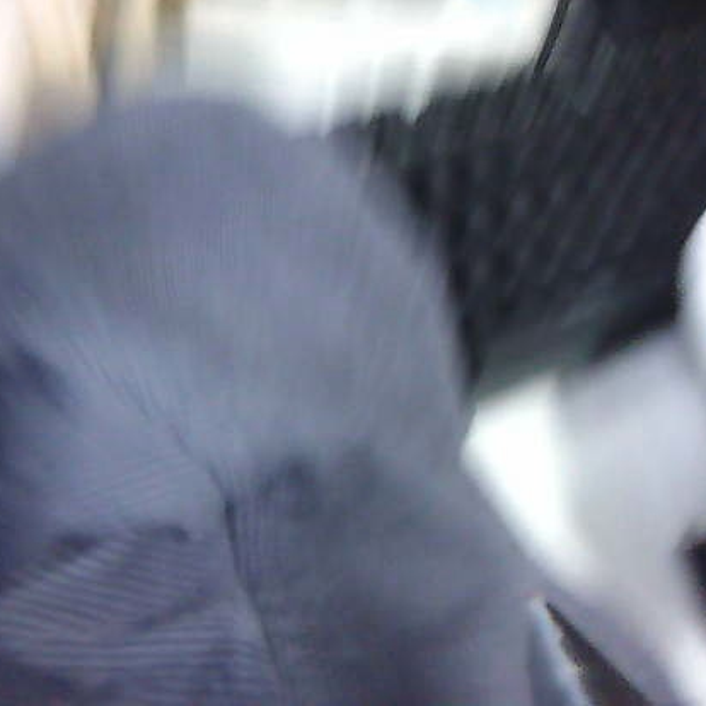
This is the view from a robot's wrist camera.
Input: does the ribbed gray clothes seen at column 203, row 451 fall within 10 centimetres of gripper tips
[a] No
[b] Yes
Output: [b] Yes
